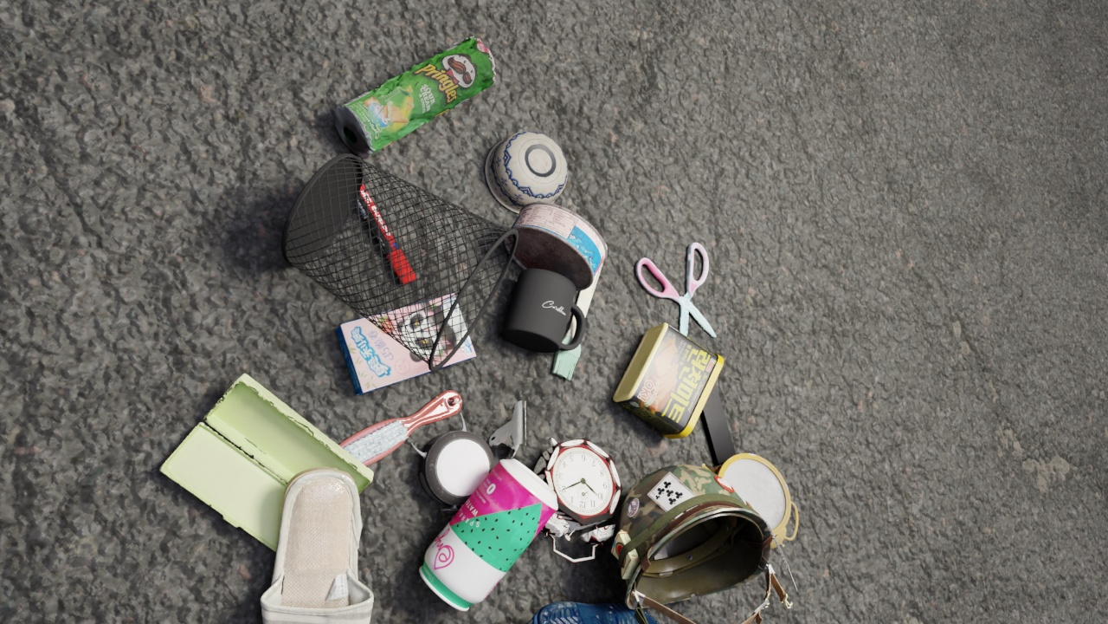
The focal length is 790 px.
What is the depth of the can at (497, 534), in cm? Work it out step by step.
Edges: (536, 474), (438, 596)
Real size ≈ 18.2 cm
Size in pixels = √((536 - 438)² + (596 - 474)²) = 156 px
Depth = focal length · real size / size in pixels = 790 · 18.2 / 156 = 92.2 cm
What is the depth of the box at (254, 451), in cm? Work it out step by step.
Edges: (229, 386), (364, 488)
Real size ≈ 18.6 cm
Size in pixels = √((364 - 229)² + (488 - 386)²) = 169 px
Depth = focal length · real size / size in pixels = 790 · 18.6 / 169 = 86.9 cm
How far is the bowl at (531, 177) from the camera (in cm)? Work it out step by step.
Edges: (483, 171), (568, 171)
Real size ≈ 11.6 cm
Size in pixels = 568 - 483 = 85 px
Depth = focal length · real size / size in pixels = 790 · 11.6 / 85 = 107.8 cm
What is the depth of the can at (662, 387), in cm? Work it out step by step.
Edges: (693, 341), (645, 421)
Real size ≈ 12.9 cm
Size in pixels = √((693 - 645)² + (421 - 341)²) = 93 px
Depth = focal length · real size / size in pixels = 790 · 12.9 / 93 = 109.6 cm
